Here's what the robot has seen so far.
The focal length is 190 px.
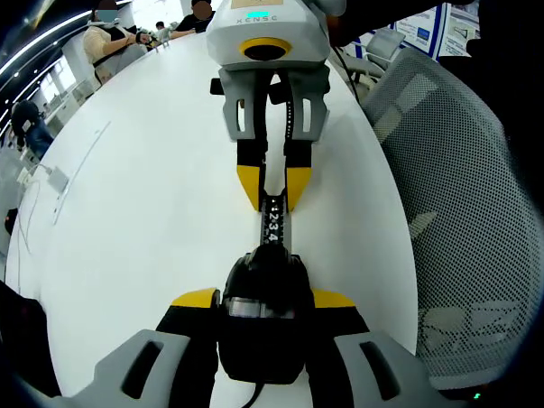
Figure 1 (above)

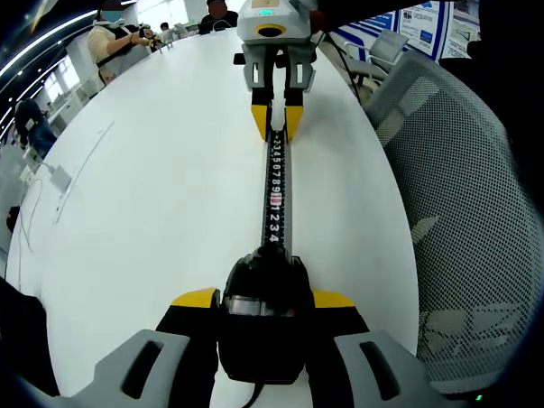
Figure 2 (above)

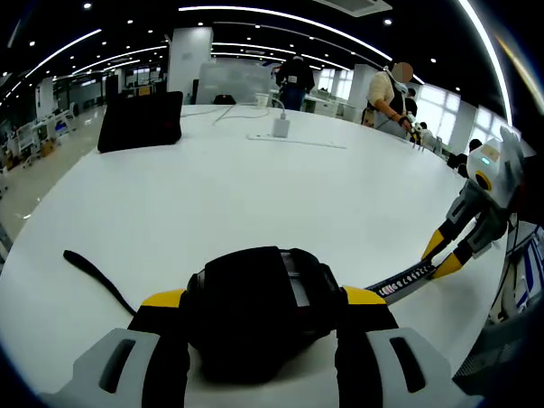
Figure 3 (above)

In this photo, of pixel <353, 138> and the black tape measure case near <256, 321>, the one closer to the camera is the black tape measure case near <256, 321>.
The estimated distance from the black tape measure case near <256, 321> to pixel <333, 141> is 620 mm.
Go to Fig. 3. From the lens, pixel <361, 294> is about 87 mm away.
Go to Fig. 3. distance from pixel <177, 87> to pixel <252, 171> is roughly 4485 mm
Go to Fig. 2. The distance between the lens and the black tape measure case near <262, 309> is 77 mm.
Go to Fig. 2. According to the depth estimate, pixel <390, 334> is 125 mm from the camera.
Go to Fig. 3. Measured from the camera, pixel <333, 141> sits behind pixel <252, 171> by 265 mm.
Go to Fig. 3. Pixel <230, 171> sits 315 mm from the camera.
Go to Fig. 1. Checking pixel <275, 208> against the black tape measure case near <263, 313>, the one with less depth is the black tape measure case near <263, 313>.
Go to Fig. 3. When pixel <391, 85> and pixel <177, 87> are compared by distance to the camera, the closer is pixel <391, 85>.
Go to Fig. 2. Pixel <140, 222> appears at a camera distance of 191 mm.
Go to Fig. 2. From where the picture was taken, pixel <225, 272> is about 164 mm away.
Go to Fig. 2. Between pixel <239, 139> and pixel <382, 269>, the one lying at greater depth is pixel <239, 139>.
